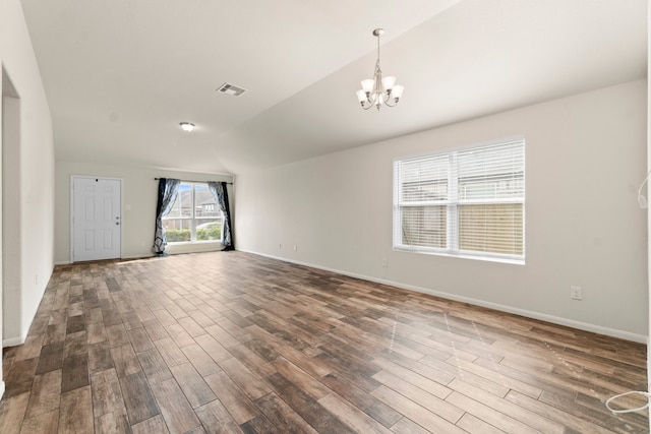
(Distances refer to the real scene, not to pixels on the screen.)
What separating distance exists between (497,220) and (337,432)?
3099 mm

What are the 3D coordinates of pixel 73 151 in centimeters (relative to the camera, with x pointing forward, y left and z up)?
(620, 544, 141)

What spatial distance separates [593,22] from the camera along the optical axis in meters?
2.22

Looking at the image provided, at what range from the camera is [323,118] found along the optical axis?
14.7 ft

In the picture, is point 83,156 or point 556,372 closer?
point 556,372

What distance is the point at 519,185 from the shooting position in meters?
3.37

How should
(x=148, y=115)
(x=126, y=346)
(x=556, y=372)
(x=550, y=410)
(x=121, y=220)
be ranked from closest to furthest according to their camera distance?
(x=550, y=410) < (x=556, y=372) < (x=126, y=346) < (x=148, y=115) < (x=121, y=220)

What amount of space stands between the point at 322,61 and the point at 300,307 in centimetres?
286

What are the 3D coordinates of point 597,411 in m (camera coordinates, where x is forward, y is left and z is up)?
(1.71, -1.62, -1.16)

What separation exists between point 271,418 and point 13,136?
10.1ft

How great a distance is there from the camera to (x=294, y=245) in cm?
667

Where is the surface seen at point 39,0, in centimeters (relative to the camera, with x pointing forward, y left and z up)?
(223, 223, 169)

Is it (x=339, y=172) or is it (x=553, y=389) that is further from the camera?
(x=339, y=172)

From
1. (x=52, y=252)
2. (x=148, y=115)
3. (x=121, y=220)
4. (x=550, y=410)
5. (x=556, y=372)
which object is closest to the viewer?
(x=550, y=410)

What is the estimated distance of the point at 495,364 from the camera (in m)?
2.24

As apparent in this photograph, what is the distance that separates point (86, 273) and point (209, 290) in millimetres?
2984

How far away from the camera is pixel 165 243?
781 cm

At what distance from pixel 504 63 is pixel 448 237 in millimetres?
2154

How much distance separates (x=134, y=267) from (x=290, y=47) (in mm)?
5585

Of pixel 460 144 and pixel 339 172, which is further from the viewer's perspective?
pixel 339 172

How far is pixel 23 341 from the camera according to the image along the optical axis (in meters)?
2.56

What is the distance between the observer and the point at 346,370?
7.03 feet

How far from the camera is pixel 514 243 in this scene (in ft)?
11.2
